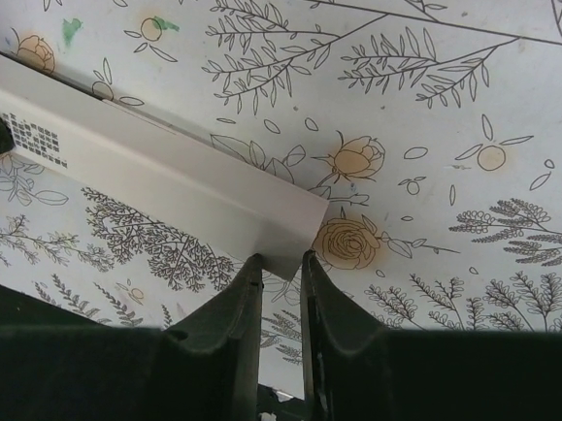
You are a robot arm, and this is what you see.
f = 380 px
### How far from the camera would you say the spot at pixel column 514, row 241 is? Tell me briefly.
Approximately 0.144 meters.

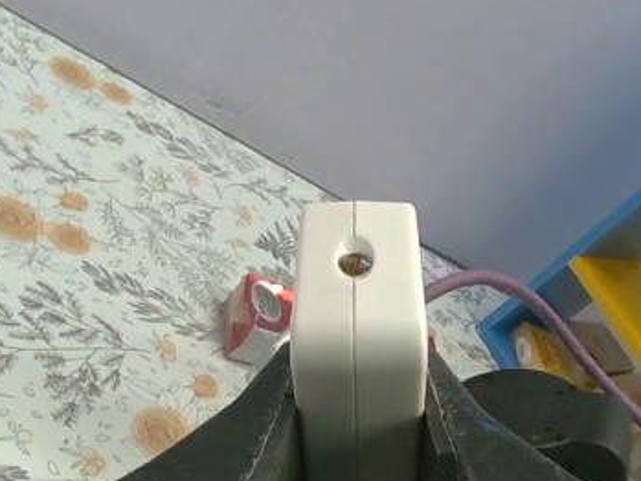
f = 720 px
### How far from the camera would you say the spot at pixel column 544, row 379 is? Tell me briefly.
Approximately 0.275 meters.

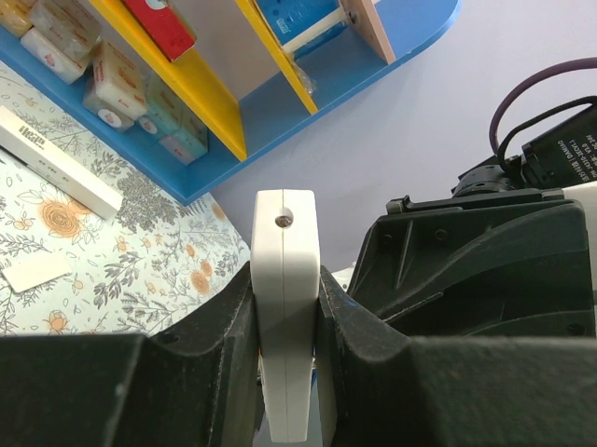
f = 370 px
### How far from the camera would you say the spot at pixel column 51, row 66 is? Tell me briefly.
Approximately 0.470 meters.

